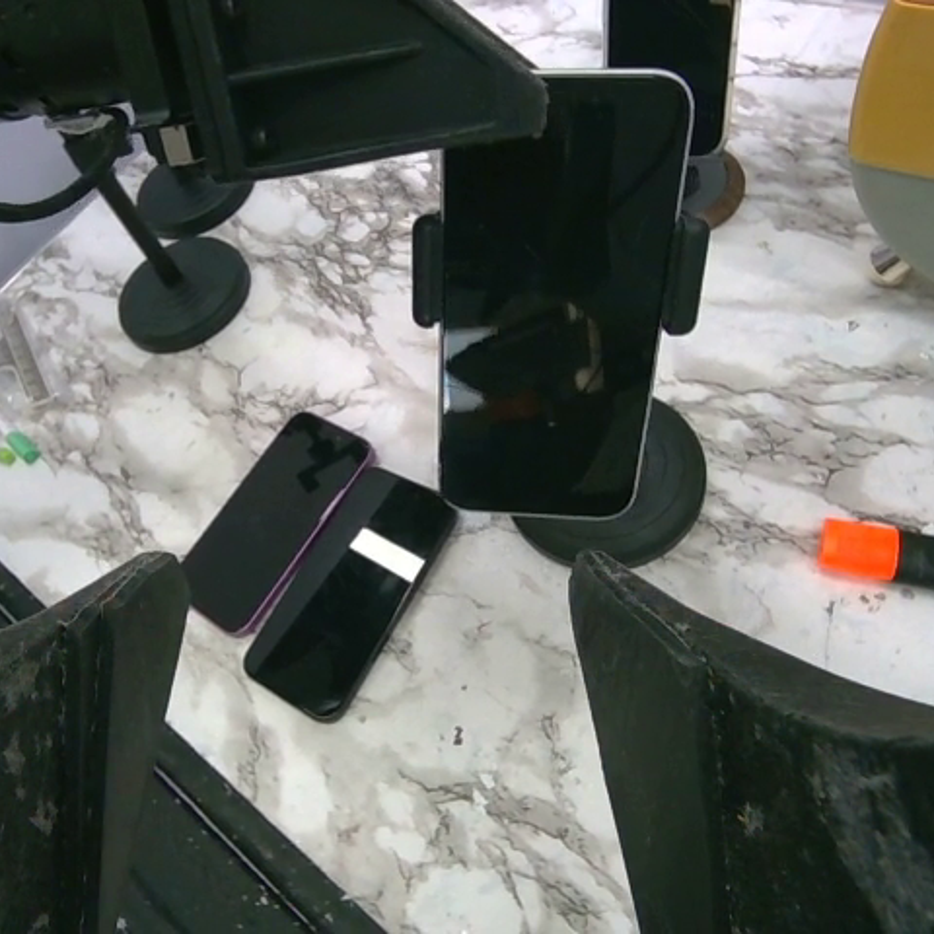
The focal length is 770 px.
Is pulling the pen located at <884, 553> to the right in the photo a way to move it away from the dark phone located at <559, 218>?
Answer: Yes
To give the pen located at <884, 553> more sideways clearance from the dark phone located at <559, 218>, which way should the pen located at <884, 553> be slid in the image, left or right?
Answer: Right
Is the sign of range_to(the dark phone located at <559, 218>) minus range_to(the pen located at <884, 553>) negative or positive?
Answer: Negative
